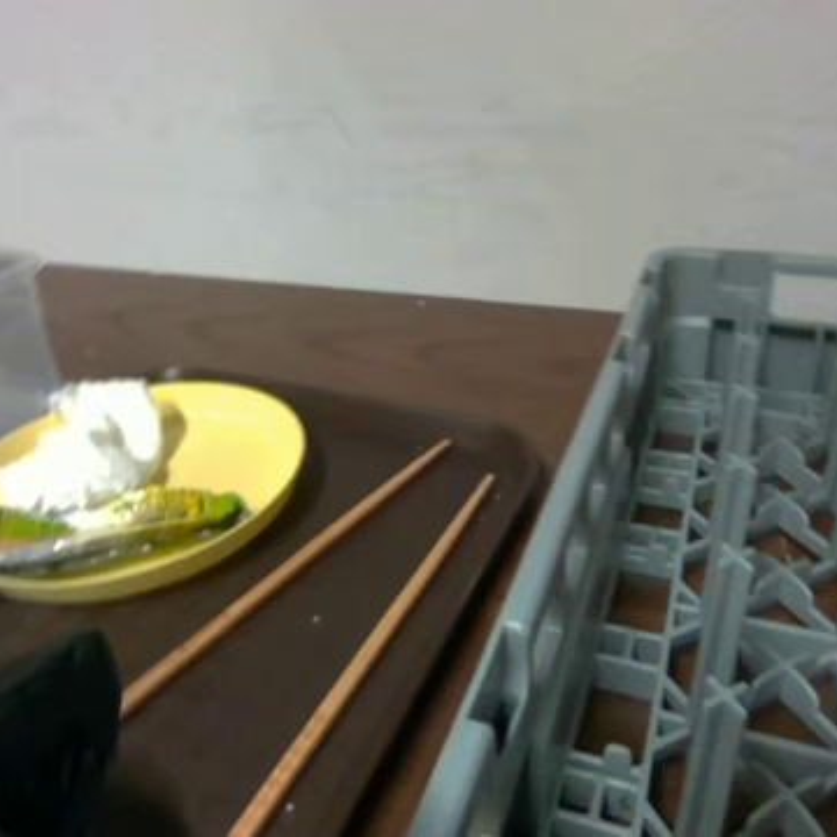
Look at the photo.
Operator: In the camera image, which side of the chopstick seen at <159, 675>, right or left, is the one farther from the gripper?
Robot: left
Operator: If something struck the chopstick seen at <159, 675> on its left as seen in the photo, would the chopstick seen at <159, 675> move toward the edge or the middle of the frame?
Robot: the middle
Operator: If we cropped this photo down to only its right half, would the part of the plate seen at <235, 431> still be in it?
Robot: no
